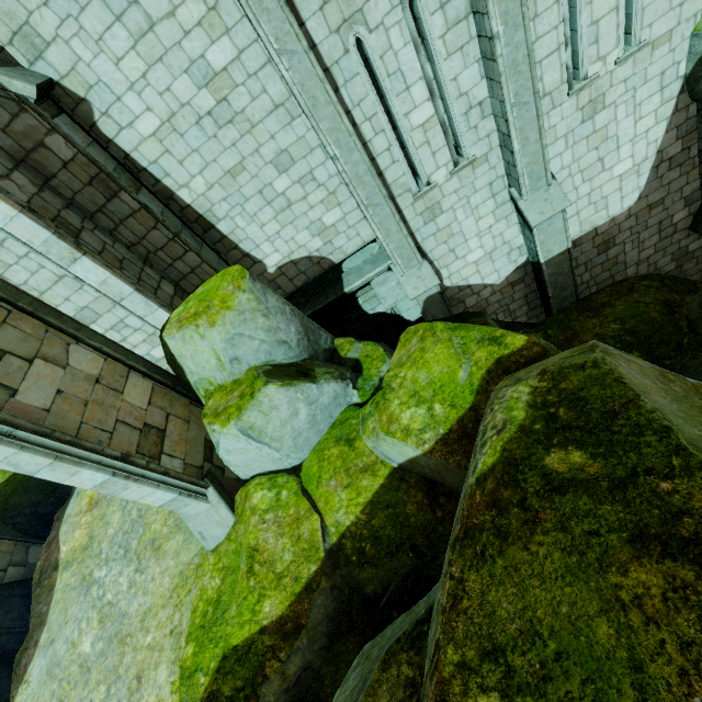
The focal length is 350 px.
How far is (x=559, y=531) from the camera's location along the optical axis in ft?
8.20

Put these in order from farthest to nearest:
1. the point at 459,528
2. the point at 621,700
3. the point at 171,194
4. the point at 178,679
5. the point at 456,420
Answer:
the point at 171,194 > the point at 178,679 > the point at 456,420 > the point at 459,528 > the point at 621,700

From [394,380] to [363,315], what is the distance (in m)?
4.82

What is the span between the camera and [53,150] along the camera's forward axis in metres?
6.08

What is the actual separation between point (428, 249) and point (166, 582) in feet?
29.2

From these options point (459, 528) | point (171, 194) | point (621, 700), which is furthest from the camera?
point (171, 194)

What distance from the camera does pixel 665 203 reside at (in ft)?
29.2

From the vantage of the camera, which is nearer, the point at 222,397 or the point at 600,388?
the point at 600,388

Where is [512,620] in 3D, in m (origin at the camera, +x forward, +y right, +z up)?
(2.40, 1.11, -1.84)

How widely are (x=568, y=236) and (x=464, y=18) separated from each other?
16.2ft

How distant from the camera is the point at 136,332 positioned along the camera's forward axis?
8.23 meters

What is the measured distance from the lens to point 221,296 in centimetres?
584

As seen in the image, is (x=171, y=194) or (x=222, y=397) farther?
(x=171, y=194)

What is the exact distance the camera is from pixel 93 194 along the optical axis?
262 inches

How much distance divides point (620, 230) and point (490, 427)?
9048mm

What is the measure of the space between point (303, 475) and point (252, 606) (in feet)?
6.09

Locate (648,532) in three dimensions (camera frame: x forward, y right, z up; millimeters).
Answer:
(2244, 1904, -1161)

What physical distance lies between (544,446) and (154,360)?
29.4ft

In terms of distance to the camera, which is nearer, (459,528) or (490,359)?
(459,528)

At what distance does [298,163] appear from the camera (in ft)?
25.3

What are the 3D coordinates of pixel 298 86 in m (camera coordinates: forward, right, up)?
(5.48, -0.81, 4.14)

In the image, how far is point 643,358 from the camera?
732 centimetres

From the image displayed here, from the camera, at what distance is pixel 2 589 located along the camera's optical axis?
813 cm
